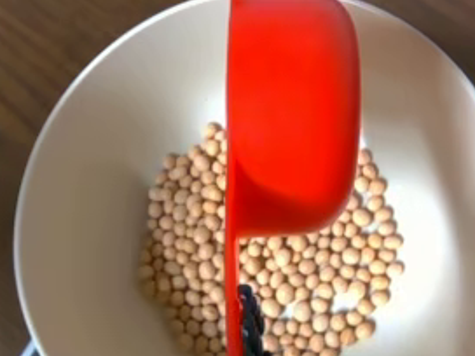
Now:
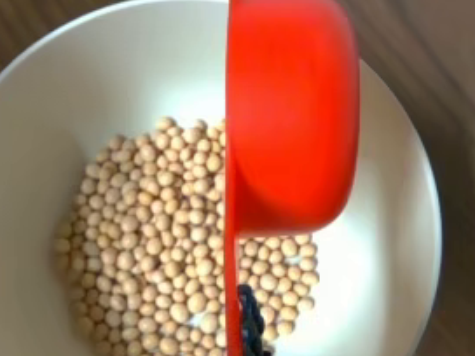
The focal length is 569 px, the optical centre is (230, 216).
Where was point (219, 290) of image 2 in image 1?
[302, 277]
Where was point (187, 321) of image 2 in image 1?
[281, 315]
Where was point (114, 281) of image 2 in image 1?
[201, 293]
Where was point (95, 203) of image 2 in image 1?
[165, 224]
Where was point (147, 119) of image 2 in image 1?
[193, 132]
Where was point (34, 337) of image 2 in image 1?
out of view
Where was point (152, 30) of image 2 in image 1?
[168, 46]
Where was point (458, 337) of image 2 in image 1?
out of view
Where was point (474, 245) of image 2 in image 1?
out of view
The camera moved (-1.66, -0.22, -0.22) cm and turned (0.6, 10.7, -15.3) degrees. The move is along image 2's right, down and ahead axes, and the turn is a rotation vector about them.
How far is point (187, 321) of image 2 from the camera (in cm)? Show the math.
In image 1: (281, 315)
Lens distortion: small
Without the rotation = (281, 315) rotated by (-0.6, -10.7, 15.3) degrees = (147, 317)
Parallax in x = 147 − 187 = -40 px
Pixels from centre = 147 − 230 = -83 px
Depth = (focal length × move right − pixels from centre × move ahead) / parallax = (569 × (-1.66) − (-83) × (-0.22)) / (-40) = (-944.54 − 18.26) / (-40) = -962.8 / (-40) = 24.1 cm
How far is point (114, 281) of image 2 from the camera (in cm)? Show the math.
In image 1: (201, 293)
Lens distortion: small
Without the rotation = (201, 293) rotated by (-0.6, -10.7, 15.3) degrees = (72, 276)
Parallax in x = 72 − 114 = -42 px
Pixels from centre = 72 − 230 = -158 px
Depth = (focal length × move right − pixels from centre × move ahead) / parallax = (569 × (-1.66) − (-158) × (-0.22)) / (-42) = (-944.54 − 34.76) / (-42) = -979.3 / (-42) = 23.3 cm
